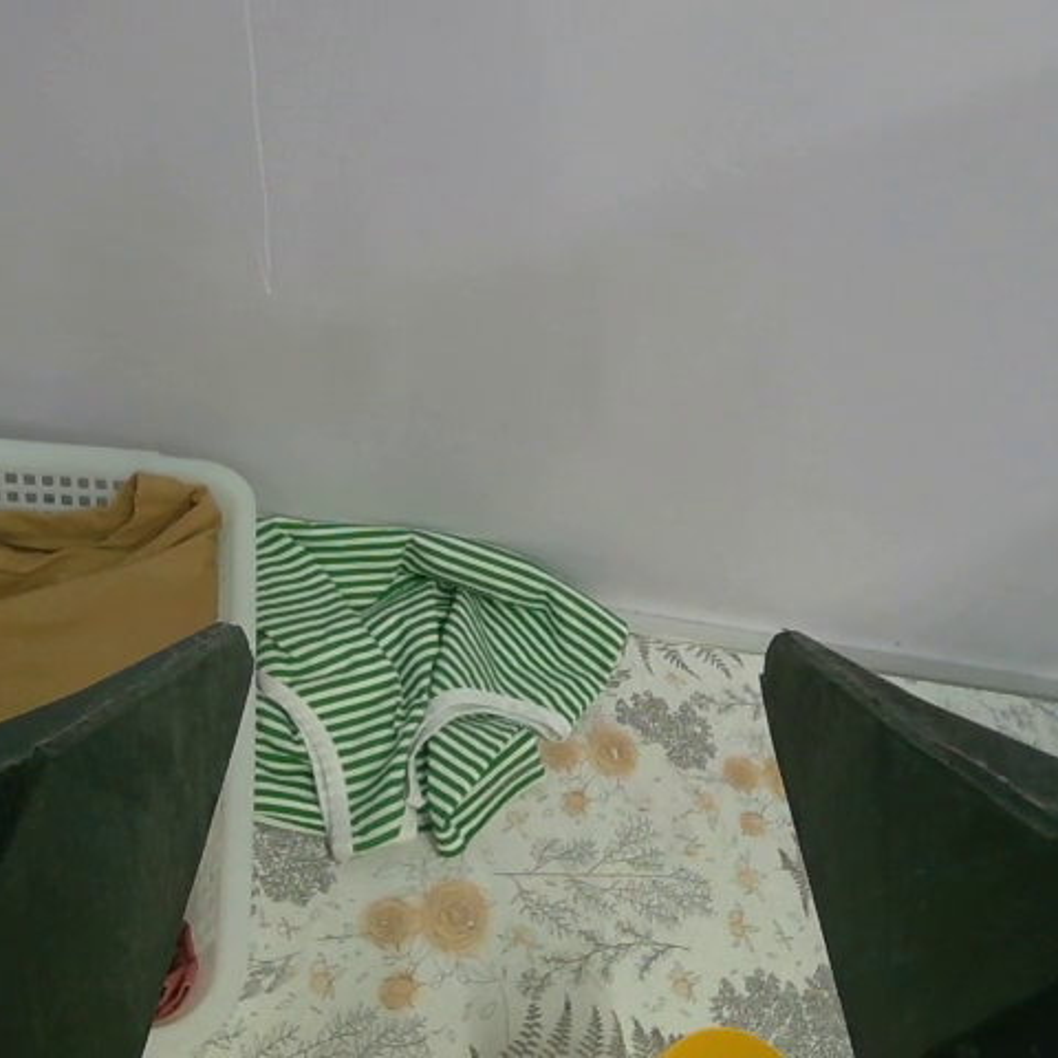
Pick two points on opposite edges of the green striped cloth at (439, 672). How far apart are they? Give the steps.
True size ≈ 22.6 cm
Endpoints: (437, 847), (442, 536)
Size in the image = sqrt((442 - 437)^2 + (847 - 536)^2) = 311 px
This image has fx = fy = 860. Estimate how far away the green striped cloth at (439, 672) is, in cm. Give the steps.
Depth = focal length * true size / size in the image = 860 * 22.6 / 311 = 62.5 cm
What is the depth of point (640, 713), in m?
0.67
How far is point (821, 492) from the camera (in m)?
0.64
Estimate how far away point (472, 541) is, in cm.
66.6
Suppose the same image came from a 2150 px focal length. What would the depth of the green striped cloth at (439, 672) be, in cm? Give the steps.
Depth = focal length * true size / size in the image = 2150 * 22.6 / 311 = 156.2 cm
